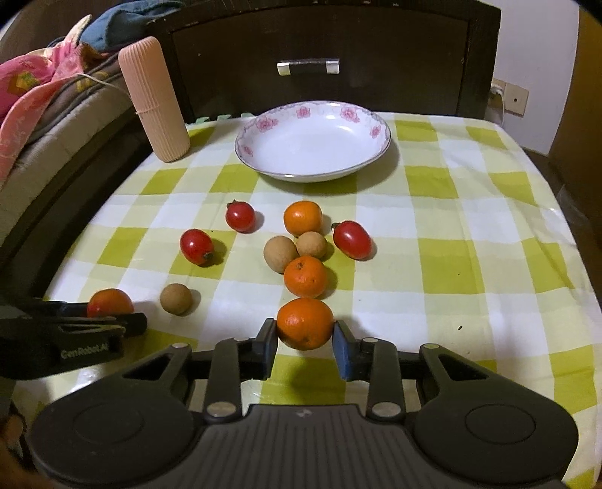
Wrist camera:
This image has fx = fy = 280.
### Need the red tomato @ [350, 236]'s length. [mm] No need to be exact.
approx. 37 millimetres

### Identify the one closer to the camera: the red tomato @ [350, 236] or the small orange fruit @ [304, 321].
the small orange fruit

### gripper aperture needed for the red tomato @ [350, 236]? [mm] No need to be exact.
approx. 26 millimetres

